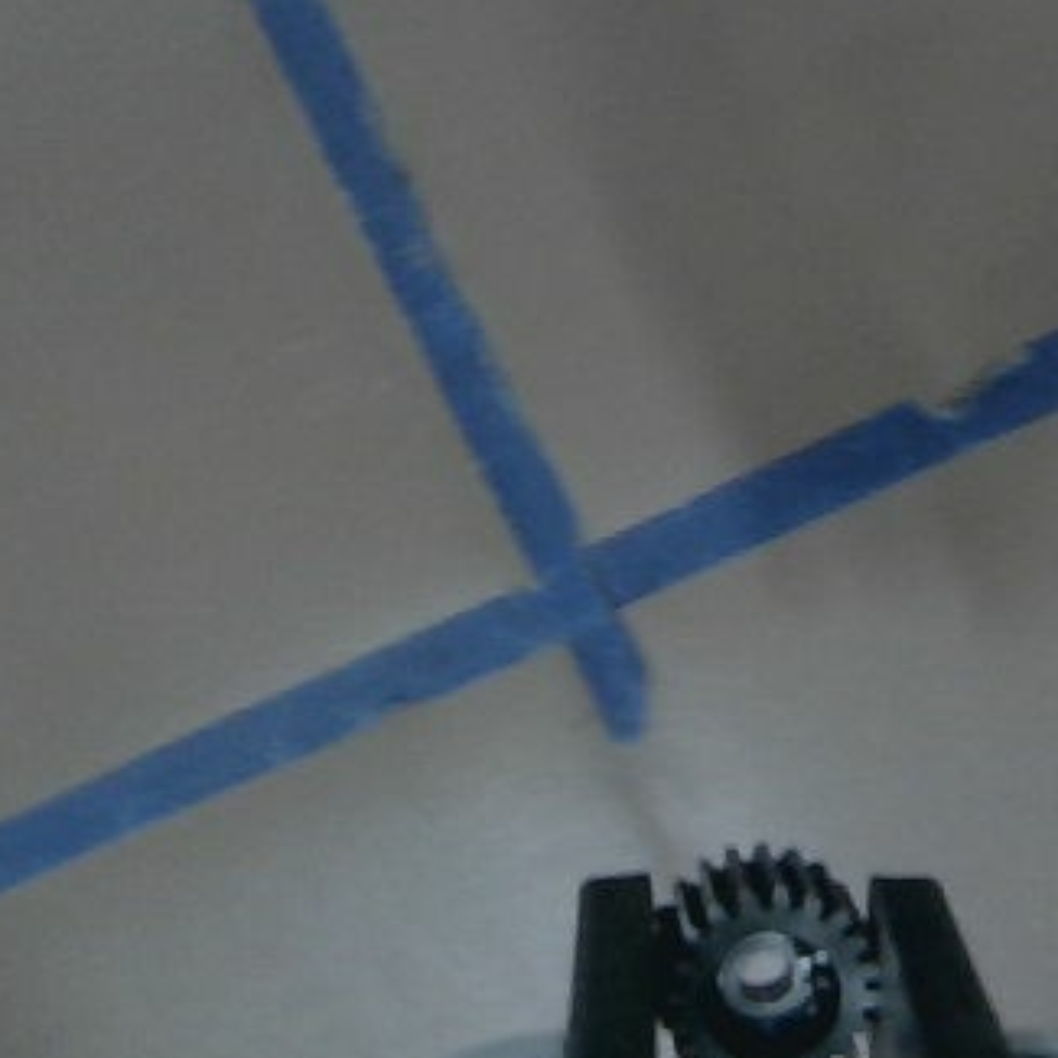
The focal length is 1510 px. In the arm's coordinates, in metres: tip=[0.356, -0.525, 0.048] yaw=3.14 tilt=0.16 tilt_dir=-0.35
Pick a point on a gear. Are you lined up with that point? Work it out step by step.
Gear: pixel (776, 981)
Where the gripper would land: (760, 977)
Error right in the picture ≈ 0.003 m
Error up in the picture ≈ 0.004 m
Picture right, in the arm's axes = (cos(yaw), sin(yaw)) = (cos(3.14), sin(3.14)) = (-1.000, 0.002)
Picture up, in the arm's axes = (-sin(yaw), cos(yaw)) = (-0.002, -1.000)
Move = error right × picture right + error up × picture up = 0.003 × (-1.000, 0.002) + 0.004 × (-0.002, -1.000) = (-0.003, -0.004) m
New position = tip + move = (0.356, -0.525) + (-0.003, -0.004) = (0.353, -0.529) m
Length of the move = √((-0.003)² + (-0.004)²) = 0.005 m
Lined up (within 0.02 m)? 0.005 < 0.02, so yes
